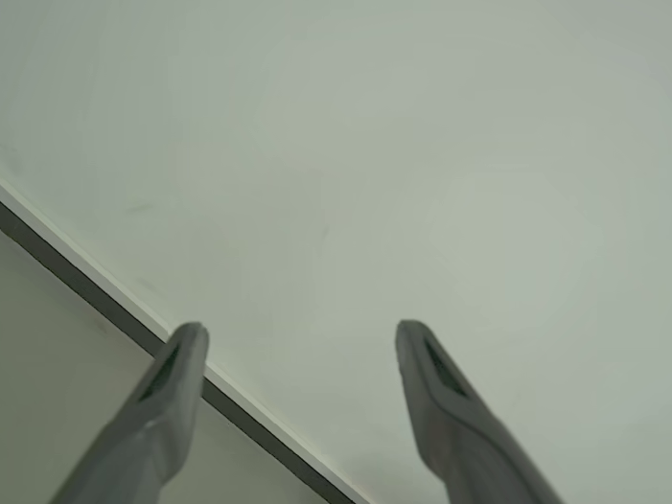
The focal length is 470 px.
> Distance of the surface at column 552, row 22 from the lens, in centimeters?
57.0
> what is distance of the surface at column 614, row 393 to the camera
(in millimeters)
777
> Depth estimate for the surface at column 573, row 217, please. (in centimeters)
66.2
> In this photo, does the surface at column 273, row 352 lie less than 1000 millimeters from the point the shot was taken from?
Yep
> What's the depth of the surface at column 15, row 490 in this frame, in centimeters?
46.8
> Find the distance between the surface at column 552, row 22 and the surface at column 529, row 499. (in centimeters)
62.3
